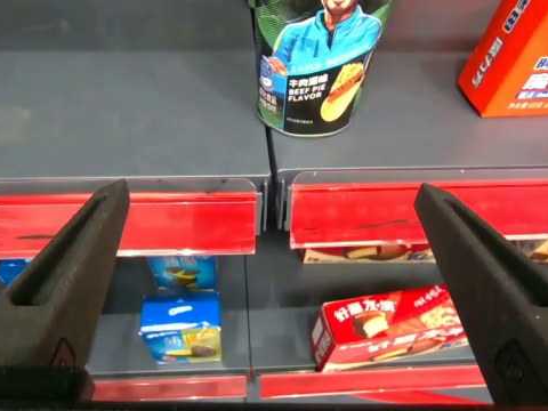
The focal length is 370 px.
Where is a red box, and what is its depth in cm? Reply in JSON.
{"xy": [372, 329], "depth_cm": 45.3}
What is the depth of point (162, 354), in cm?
48.3
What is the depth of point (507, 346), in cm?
7.9
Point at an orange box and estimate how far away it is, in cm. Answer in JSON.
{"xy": [540, 66], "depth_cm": 21.7}
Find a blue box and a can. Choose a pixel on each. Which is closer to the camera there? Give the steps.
Blue box: at (179, 317), depth ≈ 43.5 cm
Can: at (316, 34), depth ≈ 18.3 cm
Comparison: 18.3 < 43.5
Answer: can
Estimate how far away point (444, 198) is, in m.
0.11
